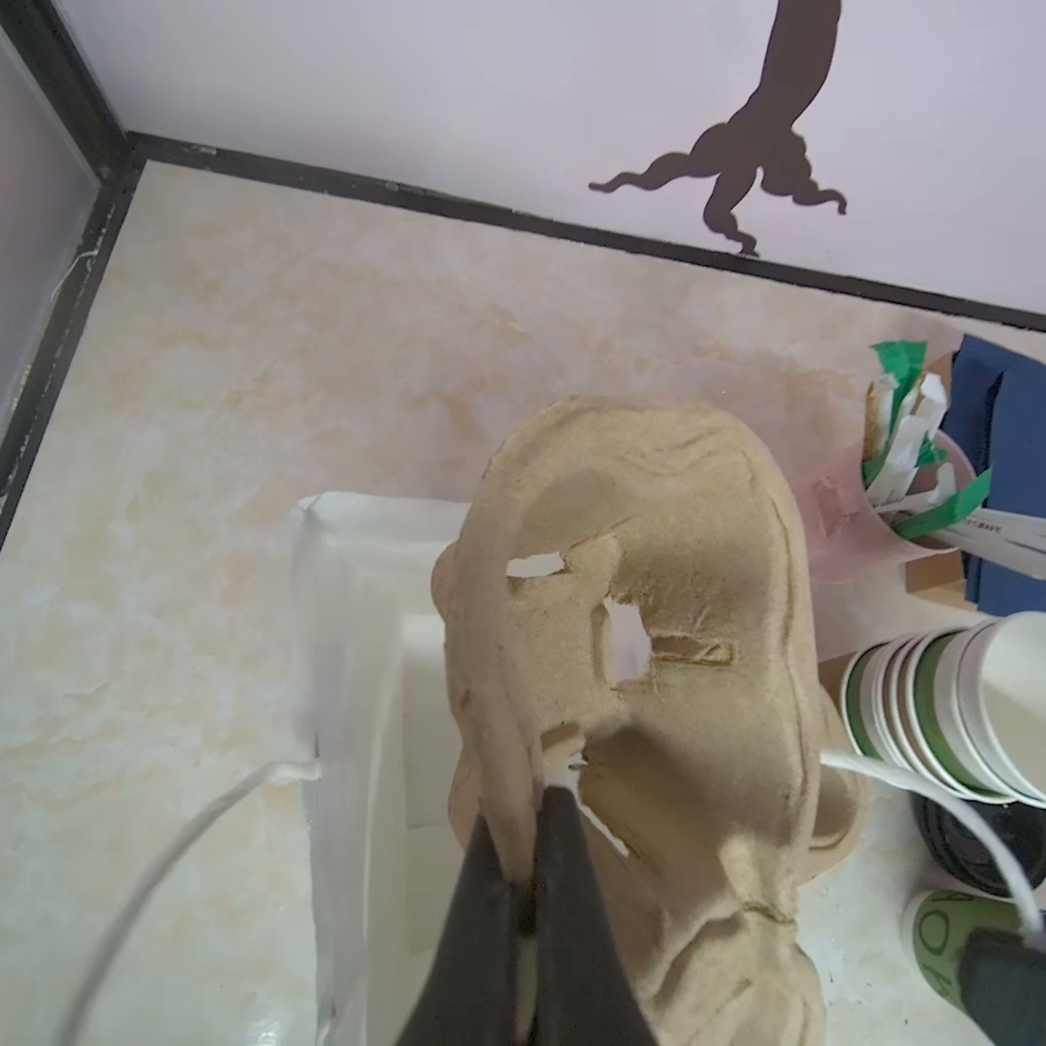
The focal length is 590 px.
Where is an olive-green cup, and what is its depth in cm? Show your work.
Position in the image: (941, 917)
Endpoints: (924, 977), (977, 897)
Size in pixels = √((977 - 924)² + (977 - 897)²) = 96 px
True size ≈ 6.5 cm
Depth = focal length × true size / size in pixels = 590 × 6.5 / 96 = 39.9 cm
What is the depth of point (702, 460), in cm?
11.7
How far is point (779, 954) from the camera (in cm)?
11.9
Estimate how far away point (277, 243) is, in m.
0.53
